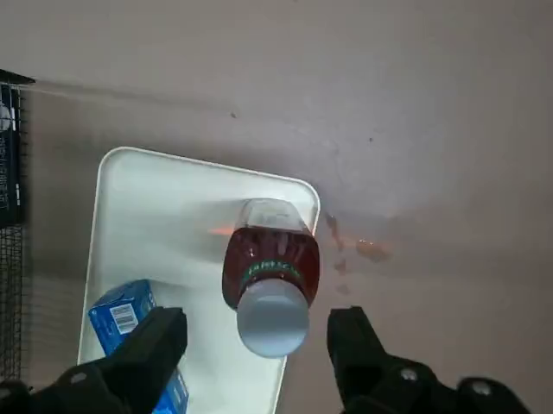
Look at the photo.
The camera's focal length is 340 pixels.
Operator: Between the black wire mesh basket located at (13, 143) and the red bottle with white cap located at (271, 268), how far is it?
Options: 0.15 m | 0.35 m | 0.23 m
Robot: 0.35 m
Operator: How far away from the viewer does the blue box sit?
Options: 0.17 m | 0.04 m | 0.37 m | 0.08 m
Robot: 0.37 m
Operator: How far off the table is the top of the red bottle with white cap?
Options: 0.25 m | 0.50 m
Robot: 0.25 m
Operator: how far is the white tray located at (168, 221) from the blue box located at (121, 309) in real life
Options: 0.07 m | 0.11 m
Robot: 0.11 m
